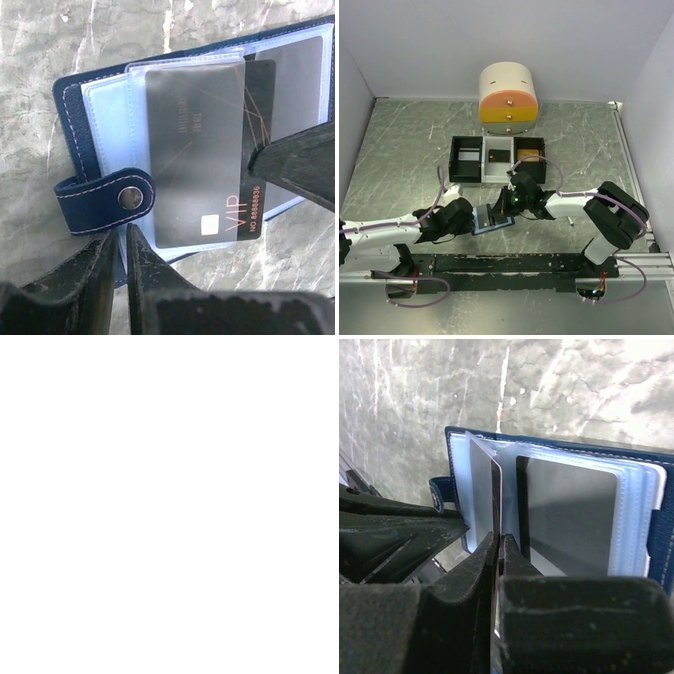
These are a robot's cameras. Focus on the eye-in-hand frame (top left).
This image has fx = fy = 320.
the black credit card located at <253, 191> left/right from fingers:
right by 2.2 inches
forward end effector travel left to the black credit card located at <253, 191>:
0.7 inches
